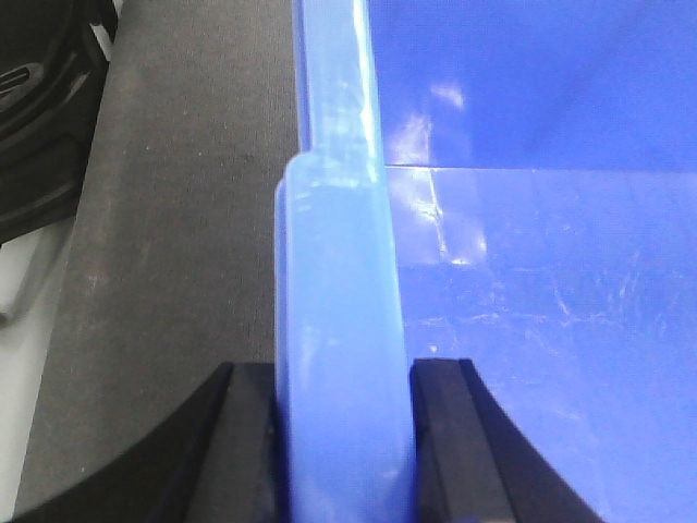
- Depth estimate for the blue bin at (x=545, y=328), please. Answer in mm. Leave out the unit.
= 291
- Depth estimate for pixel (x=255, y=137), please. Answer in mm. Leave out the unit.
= 507
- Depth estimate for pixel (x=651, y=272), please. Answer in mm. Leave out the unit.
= 309
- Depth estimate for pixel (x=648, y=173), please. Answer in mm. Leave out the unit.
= 333
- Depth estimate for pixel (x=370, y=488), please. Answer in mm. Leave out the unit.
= 81
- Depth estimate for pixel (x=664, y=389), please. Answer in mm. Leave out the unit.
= 281
